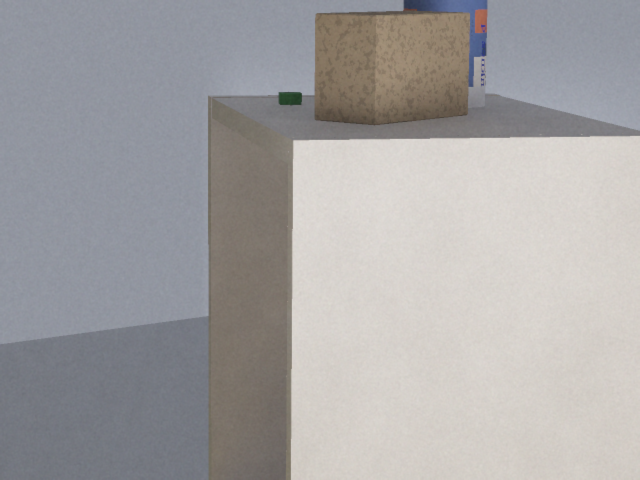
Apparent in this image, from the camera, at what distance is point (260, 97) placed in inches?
52.32

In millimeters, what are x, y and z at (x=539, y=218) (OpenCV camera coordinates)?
(133, -13, 1050)

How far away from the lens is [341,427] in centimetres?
104.5

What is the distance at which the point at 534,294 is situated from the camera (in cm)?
105.7

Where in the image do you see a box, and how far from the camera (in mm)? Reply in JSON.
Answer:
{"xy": [391, 66], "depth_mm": 1119}

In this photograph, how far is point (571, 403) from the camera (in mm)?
1074

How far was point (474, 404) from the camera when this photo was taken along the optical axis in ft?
3.479

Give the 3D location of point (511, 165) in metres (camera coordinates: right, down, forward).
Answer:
(0.115, -0.045, 1.041)

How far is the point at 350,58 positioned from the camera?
1.118 meters

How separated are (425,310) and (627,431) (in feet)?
0.512

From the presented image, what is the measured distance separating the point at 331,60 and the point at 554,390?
25.8cm

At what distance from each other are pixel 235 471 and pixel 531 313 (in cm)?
39.5

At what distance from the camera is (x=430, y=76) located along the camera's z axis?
3.783ft

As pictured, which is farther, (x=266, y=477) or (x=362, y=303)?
(x=266, y=477)

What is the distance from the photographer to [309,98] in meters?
1.324

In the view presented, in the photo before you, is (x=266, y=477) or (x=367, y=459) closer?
(x=367, y=459)

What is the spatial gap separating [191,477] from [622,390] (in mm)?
3591
